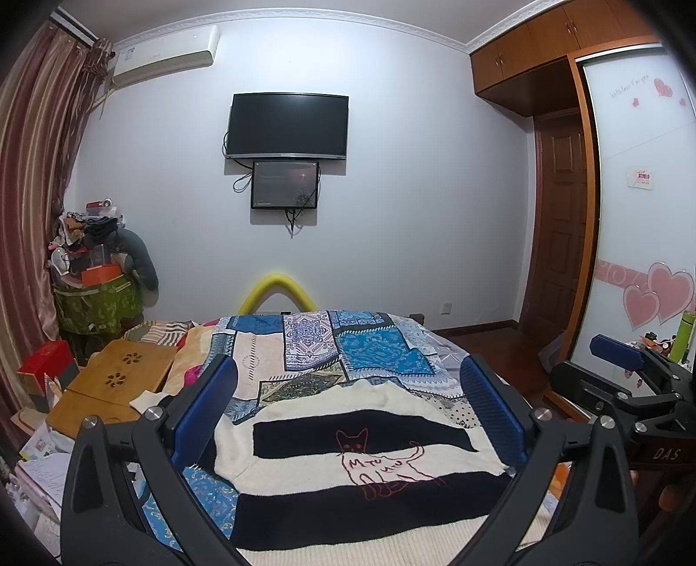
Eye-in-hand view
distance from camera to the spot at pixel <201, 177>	1.4 m
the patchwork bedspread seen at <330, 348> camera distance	0.8 m
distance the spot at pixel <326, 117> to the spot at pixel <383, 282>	1.2 m
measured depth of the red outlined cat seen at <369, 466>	0.3 m
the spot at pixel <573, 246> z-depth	1.6 m
